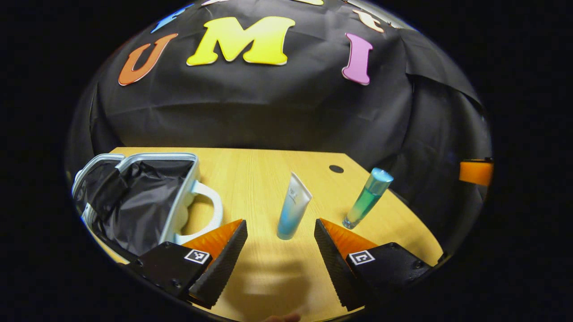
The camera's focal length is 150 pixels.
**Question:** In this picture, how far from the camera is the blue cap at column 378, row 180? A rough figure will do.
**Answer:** Around 17 centimetres

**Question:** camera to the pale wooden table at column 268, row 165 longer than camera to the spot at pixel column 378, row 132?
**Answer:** No

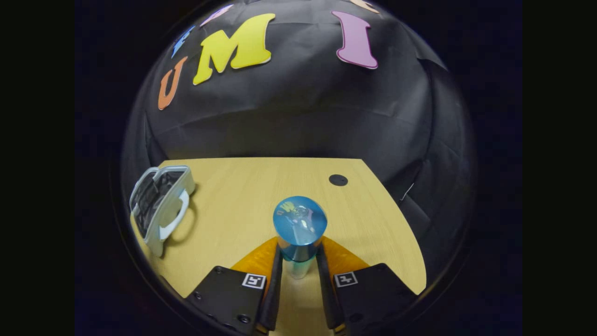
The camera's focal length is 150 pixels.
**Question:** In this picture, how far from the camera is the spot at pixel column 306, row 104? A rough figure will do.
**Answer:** Around 43 centimetres

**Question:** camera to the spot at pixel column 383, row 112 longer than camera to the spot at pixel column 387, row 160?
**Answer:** No

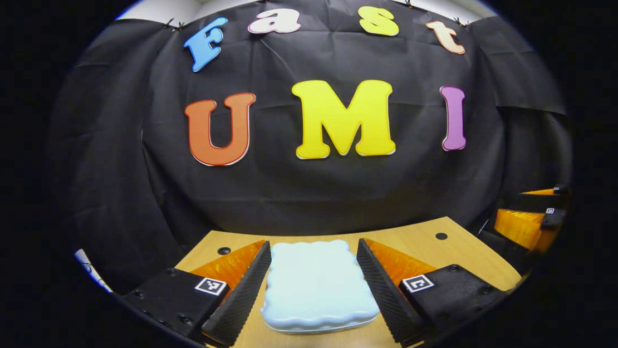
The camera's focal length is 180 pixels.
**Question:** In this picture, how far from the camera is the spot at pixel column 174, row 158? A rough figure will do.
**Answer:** Around 59 centimetres

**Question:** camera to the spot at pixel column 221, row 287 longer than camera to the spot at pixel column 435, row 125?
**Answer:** No

